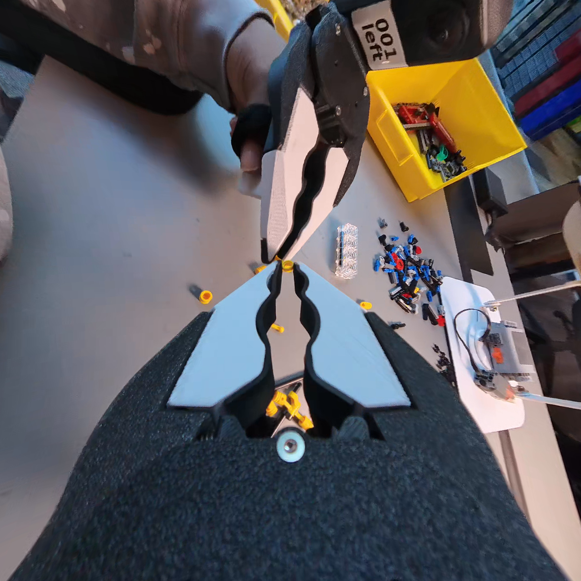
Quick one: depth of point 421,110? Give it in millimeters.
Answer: That's 488mm.
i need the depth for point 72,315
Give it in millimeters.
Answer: 171mm, roughly.
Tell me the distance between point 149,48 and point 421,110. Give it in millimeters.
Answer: approx 500mm
